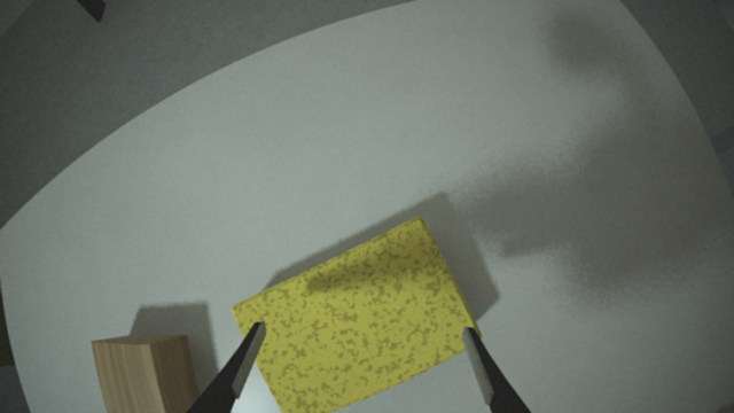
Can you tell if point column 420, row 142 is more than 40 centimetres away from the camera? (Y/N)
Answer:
N
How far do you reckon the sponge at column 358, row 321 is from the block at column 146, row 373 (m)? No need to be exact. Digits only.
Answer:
0.11
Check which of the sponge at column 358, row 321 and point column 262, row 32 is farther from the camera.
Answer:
point column 262, row 32
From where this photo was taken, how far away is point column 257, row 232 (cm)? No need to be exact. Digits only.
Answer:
17
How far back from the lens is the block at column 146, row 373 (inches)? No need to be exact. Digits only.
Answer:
5
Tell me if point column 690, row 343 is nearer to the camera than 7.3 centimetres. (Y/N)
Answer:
N
